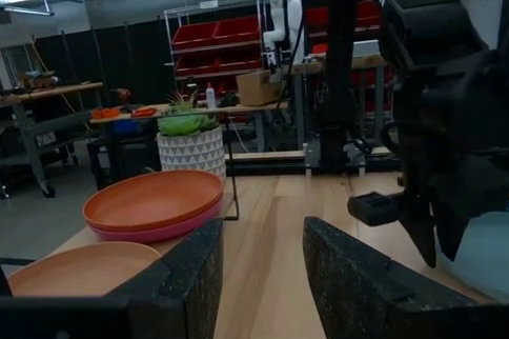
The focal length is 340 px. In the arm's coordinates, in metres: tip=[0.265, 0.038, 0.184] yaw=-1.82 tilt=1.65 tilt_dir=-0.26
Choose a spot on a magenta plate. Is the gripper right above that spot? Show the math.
Magenta plate: at (146, 233)
Going straight down, the gripper lands: below the image
Offset right in the image ≈ -0.138 m
Offset up in the image ≈ 0.296 m
Image right, in the arm's axes = (cos(yaw), sin(yaw)) = (cos(-1.82), sin(-1.82)) = (-0.247, -0.969)
Image up, in the arm's axes = (-sin(yaw), cos(yaw)) = (0.969, -0.247)
Move = offset right × image right + offset up × image up = -0.138 × (-0.247, -0.969) + 0.296 × (0.969, -0.247) = (0.321, 0.061) m
Target = tip + move = (0.265, 0.038) + (0.321, 0.061) = (0.586, 0.099) m
Distance to move = √(0.321² + 0.061²) = 0.327 m
Lined up (within 0.02 m)? 0.327 ≥ 0.02, so no
